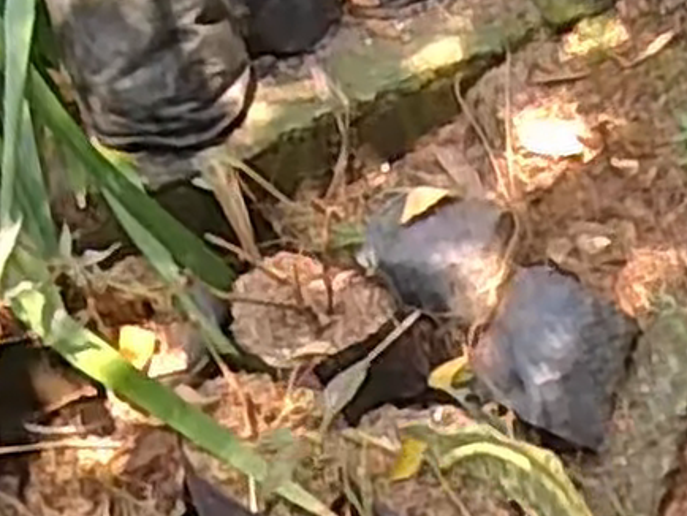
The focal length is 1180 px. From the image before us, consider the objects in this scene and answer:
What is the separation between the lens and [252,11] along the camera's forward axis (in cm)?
89.4

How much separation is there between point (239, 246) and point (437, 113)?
19.1cm

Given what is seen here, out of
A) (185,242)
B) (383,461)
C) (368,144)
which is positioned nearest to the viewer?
(383,461)

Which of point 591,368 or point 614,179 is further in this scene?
point 614,179

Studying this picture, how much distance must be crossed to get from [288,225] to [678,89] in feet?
1.029

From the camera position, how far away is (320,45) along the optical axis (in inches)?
36.51

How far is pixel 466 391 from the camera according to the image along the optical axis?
0.800 m

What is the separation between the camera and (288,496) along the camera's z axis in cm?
72.5

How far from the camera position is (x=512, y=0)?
3.100ft

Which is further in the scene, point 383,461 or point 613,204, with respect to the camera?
point 613,204

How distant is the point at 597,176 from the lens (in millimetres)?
892

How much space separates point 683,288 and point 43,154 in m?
0.465

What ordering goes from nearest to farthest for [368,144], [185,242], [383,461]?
[383,461]
[185,242]
[368,144]

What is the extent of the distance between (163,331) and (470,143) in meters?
0.286

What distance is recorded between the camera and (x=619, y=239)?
866mm

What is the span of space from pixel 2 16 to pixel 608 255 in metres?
0.457

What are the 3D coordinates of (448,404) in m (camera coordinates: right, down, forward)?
(0.069, 0.096, 0.774)

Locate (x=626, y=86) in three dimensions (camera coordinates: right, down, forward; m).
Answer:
(0.219, -0.133, 0.905)

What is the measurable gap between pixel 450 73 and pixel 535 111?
7.3cm

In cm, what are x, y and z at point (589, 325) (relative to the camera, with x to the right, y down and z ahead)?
(16.4, 4.5, 78.3)

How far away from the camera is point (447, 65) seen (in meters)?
0.914

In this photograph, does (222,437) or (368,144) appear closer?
(222,437)

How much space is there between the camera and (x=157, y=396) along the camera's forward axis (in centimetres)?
73.9
